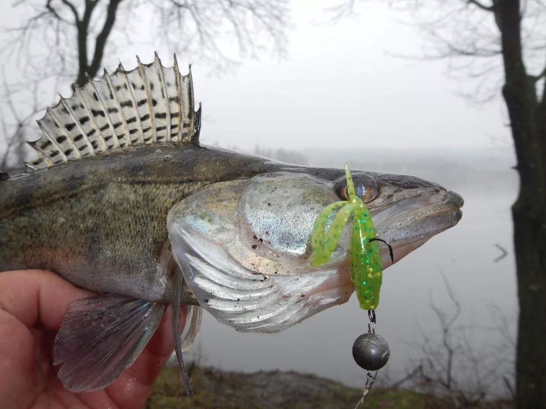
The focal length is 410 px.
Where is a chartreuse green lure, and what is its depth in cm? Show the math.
Location: (358, 244)
Opposite edges: (345, 163), (373, 308)
Apparent size = sqrt((373 - 345)^2 + (308 - 163)^2) = 148 px
Real size ≈ 5.8 cm
Distance from the camera = focal length * real size / apparent size = 410 * 5.8 / 148 = 16.1 cm
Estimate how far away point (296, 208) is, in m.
0.177
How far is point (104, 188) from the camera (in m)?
0.225
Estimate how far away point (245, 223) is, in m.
0.180
